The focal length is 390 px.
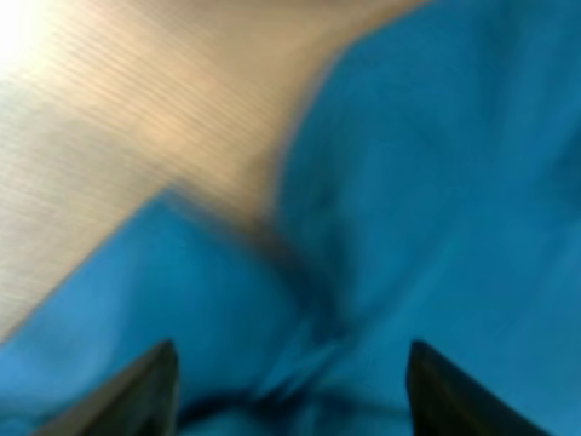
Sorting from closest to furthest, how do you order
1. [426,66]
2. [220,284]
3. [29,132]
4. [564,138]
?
[29,132], [220,284], [426,66], [564,138]

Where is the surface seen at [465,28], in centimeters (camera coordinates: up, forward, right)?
(10.4, 21.2, 9.6)

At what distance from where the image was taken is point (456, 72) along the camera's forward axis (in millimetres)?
213

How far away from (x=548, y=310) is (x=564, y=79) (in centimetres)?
16.0

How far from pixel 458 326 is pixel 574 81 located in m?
0.17

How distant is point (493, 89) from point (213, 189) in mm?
172

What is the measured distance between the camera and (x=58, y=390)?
164 millimetres

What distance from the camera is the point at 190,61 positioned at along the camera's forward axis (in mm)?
166

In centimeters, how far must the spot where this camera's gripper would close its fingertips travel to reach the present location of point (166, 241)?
9.7

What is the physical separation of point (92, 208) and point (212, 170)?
0.05 meters

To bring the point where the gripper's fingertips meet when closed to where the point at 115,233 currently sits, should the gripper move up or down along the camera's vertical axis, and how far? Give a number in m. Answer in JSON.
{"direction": "up", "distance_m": 0.027}

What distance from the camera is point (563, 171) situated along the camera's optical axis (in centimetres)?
26.3

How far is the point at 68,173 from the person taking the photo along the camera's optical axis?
0.16 m

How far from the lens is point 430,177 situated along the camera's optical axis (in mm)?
222

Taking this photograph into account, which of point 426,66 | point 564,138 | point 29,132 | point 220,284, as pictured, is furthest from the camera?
point 564,138

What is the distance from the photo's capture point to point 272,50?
17.8 centimetres

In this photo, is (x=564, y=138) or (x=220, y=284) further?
(x=564, y=138)

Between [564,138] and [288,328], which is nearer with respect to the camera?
[288,328]

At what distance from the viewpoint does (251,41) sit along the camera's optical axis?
174 mm

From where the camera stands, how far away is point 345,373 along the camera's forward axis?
0.704 feet

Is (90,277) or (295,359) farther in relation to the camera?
(295,359)

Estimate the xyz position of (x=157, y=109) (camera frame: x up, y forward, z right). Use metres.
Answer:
(0.045, 0.165, -0.055)

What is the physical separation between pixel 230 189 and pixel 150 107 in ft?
0.16

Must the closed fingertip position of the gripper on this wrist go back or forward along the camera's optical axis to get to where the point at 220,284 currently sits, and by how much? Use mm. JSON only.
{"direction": "forward", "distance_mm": 87}

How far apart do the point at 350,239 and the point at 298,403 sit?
91 millimetres

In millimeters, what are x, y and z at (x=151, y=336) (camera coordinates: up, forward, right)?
(-52, 173, -61)

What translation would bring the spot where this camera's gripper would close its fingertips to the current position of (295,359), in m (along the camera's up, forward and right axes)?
(-0.039, 0.107, 0.002)
